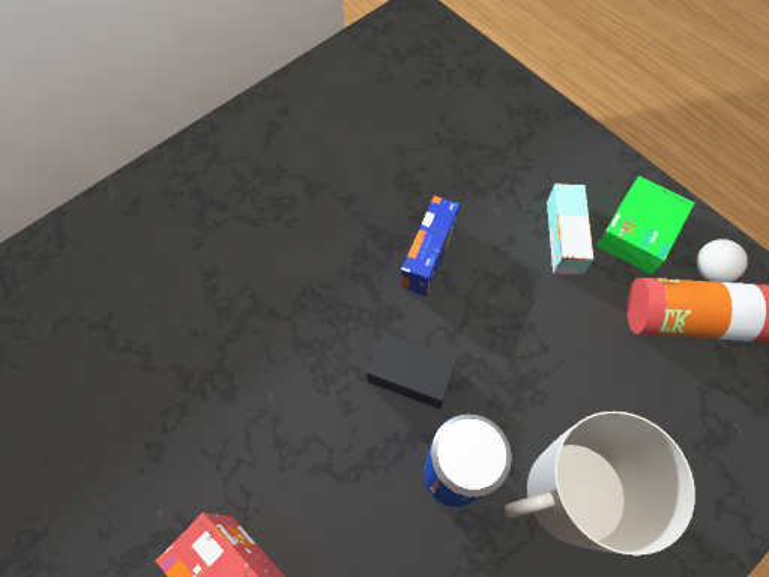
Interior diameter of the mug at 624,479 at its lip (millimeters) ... 89
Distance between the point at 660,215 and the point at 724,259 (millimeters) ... 71
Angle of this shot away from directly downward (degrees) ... 24
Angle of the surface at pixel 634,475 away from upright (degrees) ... 3
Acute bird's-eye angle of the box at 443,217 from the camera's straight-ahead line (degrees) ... 26
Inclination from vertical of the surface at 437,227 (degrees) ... 90
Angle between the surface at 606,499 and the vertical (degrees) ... 90
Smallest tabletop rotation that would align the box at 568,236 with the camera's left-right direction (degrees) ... 87
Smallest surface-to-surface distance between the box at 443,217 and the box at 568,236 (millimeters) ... 97
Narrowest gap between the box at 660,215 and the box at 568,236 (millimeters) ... 17
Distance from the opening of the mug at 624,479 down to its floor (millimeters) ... 113
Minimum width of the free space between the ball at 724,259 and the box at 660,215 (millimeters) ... 27
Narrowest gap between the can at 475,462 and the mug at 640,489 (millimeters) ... 17
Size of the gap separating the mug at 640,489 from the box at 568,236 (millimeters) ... 166
